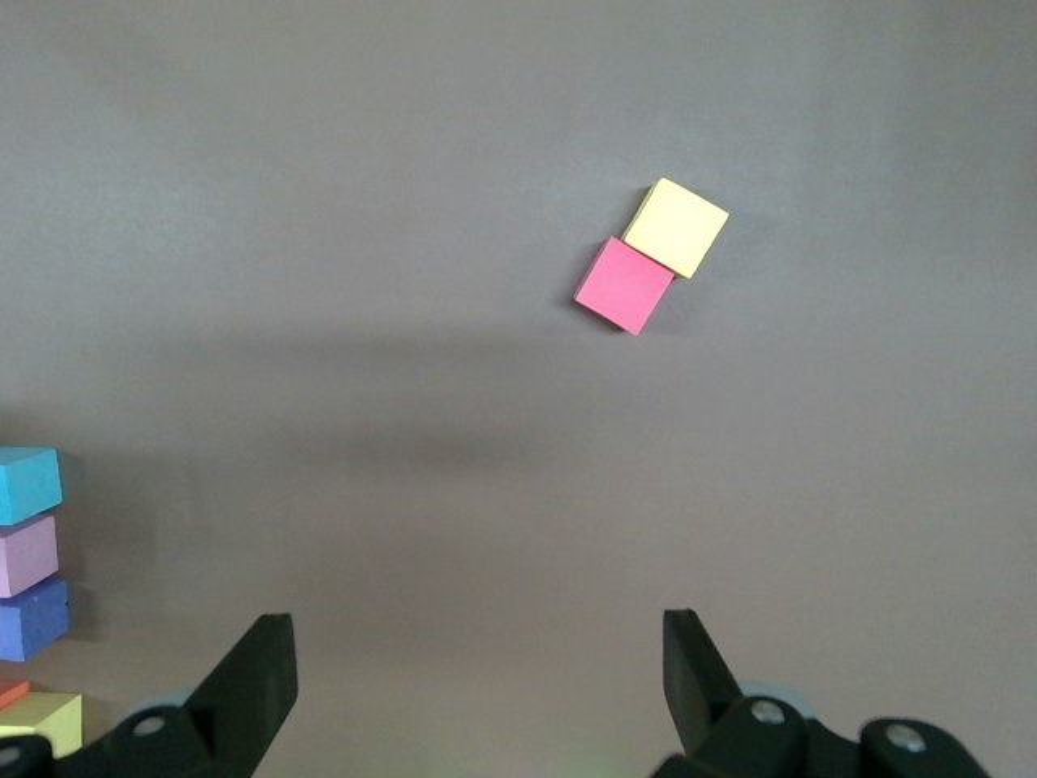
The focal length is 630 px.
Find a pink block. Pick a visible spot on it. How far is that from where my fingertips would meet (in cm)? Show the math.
Where the fingertips would meet: pixel (481, 619), depth ≈ 16.4 cm
Pink block: pixel (624, 284), depth ≈ 51.2 cm
Ahead = object depth - fingertip depth = 51.2 - 16.4 = 34.8 cm
Right of the fingertips ≈ 9.4 cm
Down from the fingertips ≈ -14.7 cm
Straight-line distance = √(ahead² + right² + down²) = √(34.8² + 9.4² + (-14.7)²) = 38.9 cm
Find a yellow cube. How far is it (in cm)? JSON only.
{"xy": [44, 713], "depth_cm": 65.8}
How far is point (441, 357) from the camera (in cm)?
59.1
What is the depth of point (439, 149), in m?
0.556
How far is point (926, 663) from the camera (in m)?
0.614
